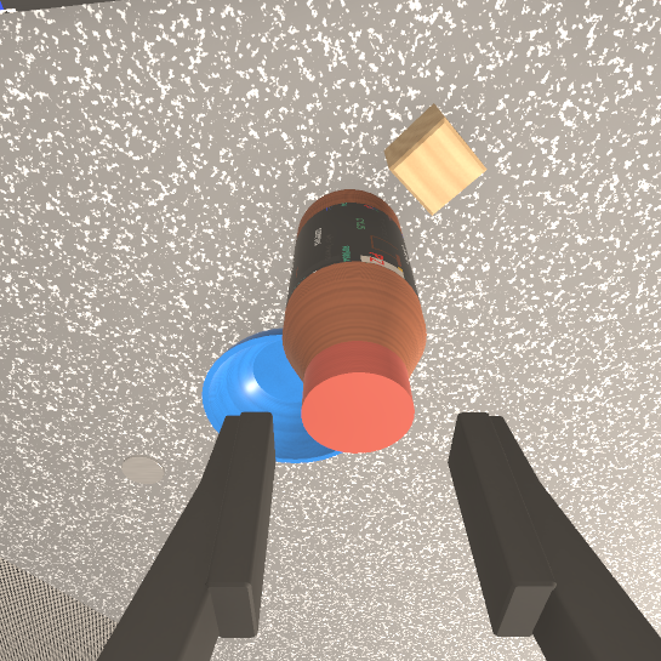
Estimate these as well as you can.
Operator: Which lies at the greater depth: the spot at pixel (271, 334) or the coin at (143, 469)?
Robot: coin at (143, 469)
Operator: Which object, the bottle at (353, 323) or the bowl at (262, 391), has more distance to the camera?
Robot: bowl
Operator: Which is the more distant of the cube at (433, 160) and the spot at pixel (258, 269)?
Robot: spot at pixel (258, 269)
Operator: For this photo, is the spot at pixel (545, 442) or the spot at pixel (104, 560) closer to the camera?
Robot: spot at pixel (545, 442)
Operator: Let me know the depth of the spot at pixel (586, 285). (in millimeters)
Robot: 231
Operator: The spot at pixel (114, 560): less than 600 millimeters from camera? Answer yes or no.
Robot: Yes
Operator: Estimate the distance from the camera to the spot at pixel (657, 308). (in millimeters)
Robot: 238
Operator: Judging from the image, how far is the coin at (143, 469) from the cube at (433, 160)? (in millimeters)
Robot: 250
